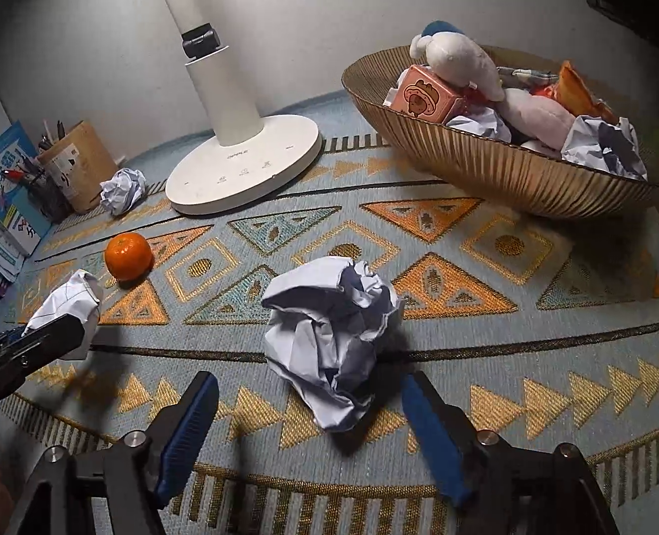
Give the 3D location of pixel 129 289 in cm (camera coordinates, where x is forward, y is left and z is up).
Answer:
(20.5, 15.7, -1.5)

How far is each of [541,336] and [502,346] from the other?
0.02 metres

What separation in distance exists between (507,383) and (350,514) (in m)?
0.09

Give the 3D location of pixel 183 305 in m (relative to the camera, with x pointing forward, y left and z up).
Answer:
(0.181, 0.094, -0.023)

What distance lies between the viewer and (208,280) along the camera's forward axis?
0.626 feet

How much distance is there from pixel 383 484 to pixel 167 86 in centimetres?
44.1

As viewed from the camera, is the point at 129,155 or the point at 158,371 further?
the point at 129,155

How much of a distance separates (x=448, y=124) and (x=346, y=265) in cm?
13.8

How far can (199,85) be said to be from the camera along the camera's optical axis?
0.775ft

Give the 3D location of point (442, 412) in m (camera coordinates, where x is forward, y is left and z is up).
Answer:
(0.081, -0.035, -0.043)

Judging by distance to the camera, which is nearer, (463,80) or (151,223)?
(463,80)

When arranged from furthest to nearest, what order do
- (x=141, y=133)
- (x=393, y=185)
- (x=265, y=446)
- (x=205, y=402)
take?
(x=141, y=133), (x=393, y=185), (x=265, y=446), (x=205, y=402)

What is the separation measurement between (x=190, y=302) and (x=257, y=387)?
80 millimetres

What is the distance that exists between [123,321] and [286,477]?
162 millimetres

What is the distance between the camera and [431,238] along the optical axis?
0.18m

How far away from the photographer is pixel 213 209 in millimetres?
229

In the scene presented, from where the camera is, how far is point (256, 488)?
10.4 centimetres

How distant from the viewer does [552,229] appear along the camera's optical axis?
16.2cm

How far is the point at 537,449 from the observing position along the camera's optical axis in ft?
0.30

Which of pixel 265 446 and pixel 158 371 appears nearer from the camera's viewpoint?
pixel 265 446

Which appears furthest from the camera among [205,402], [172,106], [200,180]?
[172,106]

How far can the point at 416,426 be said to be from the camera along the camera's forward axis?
0.307 feet

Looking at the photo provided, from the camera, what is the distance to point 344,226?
19.6 centimetres
